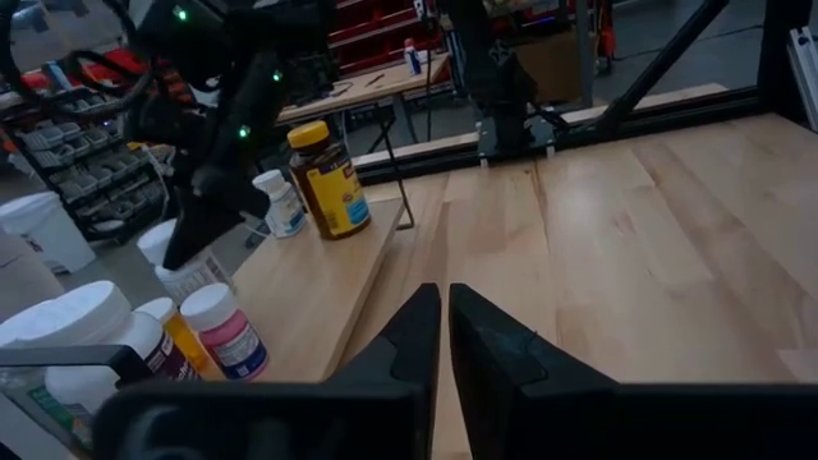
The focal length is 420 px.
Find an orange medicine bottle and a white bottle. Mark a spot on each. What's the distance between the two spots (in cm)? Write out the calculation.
Orange medicine bottle: at (322, 168), depth ≈ 48.0 cm
White bottle: at (285, 219), depth ≈ 56.4 cm
Offset in the image plane ≈ 8.9 cm
Depth offset = 56.4 − 48.0 = 8.4 cm
Total distance = √(offset in the image plane² + depth offset²) = √(8.9² + 8.4²) = 12.2 cm
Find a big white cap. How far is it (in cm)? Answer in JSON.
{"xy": [208, 308], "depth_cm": 30.5}
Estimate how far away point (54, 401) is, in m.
0.268
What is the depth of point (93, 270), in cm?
338.5
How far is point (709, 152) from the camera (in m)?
0.560
